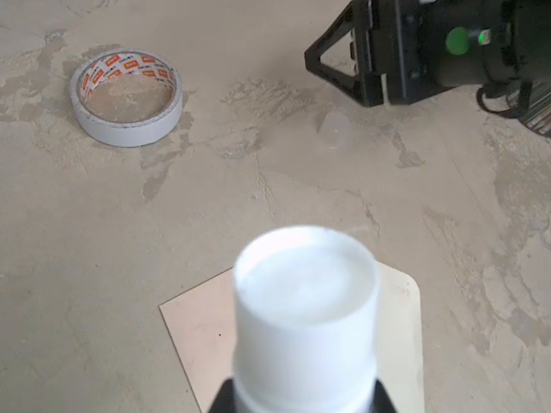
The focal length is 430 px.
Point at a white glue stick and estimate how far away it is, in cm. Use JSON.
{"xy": [316, 377], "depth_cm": 6.2}
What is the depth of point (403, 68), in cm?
26.2
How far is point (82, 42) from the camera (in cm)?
42.0
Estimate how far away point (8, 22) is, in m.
0.412
